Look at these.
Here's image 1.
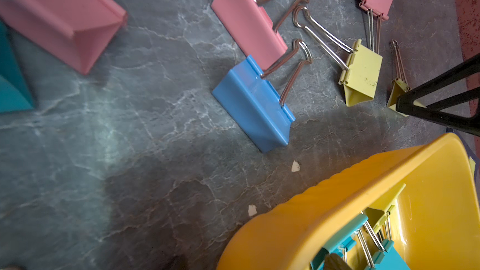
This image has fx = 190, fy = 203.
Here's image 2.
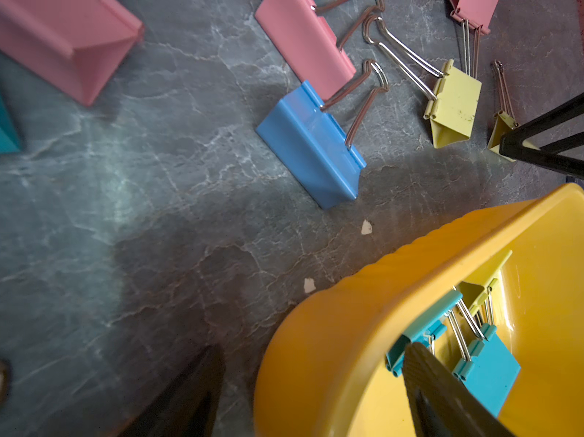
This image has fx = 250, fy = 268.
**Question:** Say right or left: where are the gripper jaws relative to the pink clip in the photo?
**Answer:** right

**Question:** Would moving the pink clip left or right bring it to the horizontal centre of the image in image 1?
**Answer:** right

